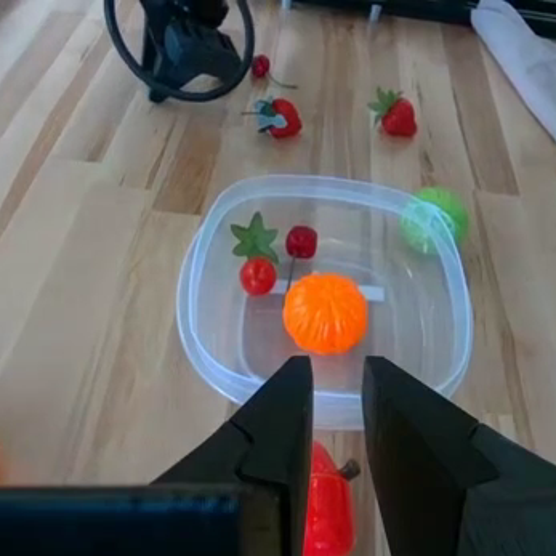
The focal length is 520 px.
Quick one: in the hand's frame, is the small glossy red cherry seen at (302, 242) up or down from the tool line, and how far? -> Down by 1.4 inches.
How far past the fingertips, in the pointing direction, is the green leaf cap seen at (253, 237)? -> 10.6 inches.
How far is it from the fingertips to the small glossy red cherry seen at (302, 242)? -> 10.2 inches.
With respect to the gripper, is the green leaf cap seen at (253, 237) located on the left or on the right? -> Left.
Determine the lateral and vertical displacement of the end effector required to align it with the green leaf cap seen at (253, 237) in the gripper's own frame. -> Left by 1.7 inches / down by 1.4 inches.
